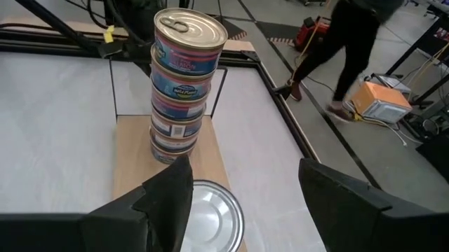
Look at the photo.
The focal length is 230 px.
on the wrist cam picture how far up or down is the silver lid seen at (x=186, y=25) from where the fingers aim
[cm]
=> That's 7.5 cm up, gripper frame.
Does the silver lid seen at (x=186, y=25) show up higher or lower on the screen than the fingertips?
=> In the shot, the silver lid seen at (x=186, y=25) appears higher than the fingertips.
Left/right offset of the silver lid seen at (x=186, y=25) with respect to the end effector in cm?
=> Best guess: 6.0 cm to the left.
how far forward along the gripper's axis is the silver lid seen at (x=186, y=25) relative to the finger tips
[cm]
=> 20.4 cm forward.
